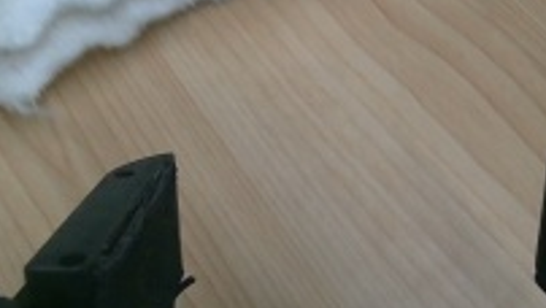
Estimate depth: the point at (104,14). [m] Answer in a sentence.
The distance from the camera to the point at (104,14) is 0.160 metres.
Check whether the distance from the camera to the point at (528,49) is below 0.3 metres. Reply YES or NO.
YES
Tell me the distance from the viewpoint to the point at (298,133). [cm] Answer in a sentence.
The estimated depth of the point at (298,133) from the camera is 16.4 centimetres.
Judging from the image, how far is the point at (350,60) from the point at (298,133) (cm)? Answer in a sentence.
The real-world distance between the point at (350,60) and the point at (298,133) is approximately 3.1 centimetres.
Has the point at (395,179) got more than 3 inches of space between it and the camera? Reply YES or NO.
YES
